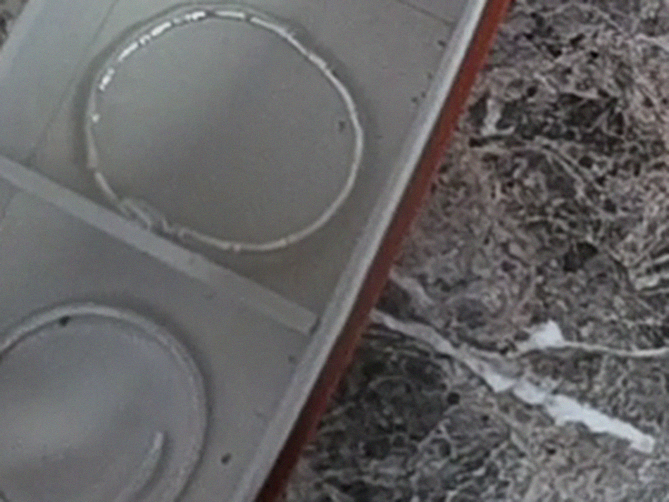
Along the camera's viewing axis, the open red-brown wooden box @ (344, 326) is 0.138 meters out.
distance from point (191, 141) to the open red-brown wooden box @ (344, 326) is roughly 0.079 meters
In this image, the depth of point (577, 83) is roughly 0.202 meters.
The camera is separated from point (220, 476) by 0.188 meters.
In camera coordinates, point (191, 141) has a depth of 0.196 meters.
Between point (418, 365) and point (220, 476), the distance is 0.054 meters.
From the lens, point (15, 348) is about 0.191 meters away.
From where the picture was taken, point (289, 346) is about 0.190 meters away.
